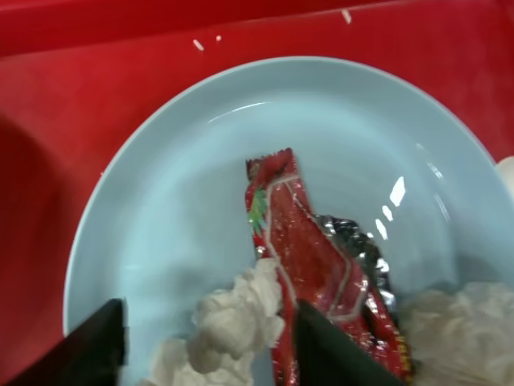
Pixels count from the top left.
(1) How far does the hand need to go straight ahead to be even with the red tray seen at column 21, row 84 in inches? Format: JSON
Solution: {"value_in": 2.9}
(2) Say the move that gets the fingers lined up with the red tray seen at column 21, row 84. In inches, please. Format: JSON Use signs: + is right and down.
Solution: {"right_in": -3.0, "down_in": -2.0}
